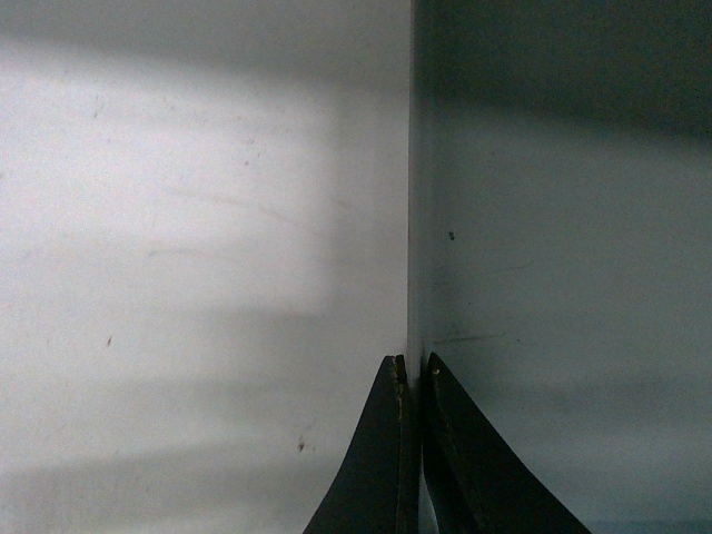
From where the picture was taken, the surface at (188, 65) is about 10.7 cm away.
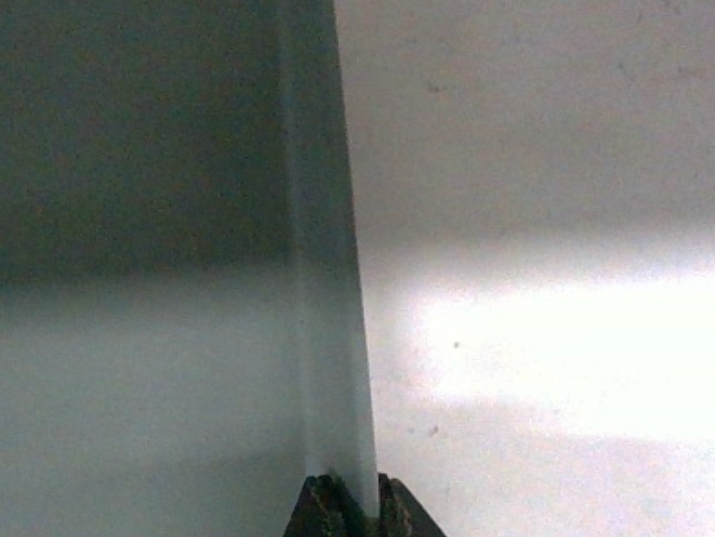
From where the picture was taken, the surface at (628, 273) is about 11.5 cm away.
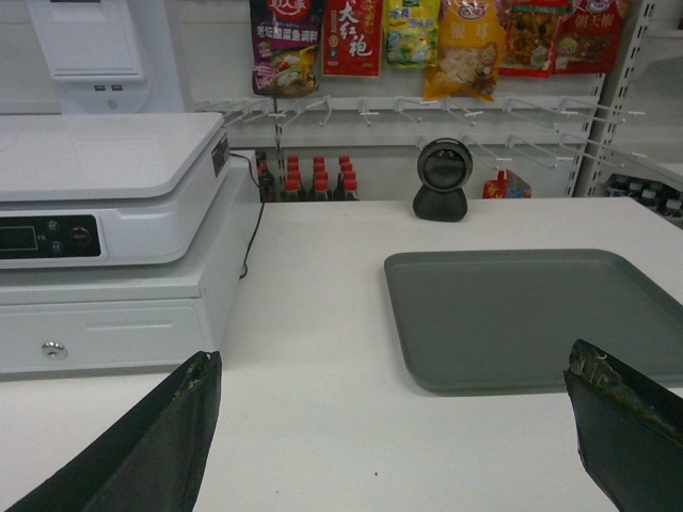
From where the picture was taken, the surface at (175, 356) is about 41.7 cm away.
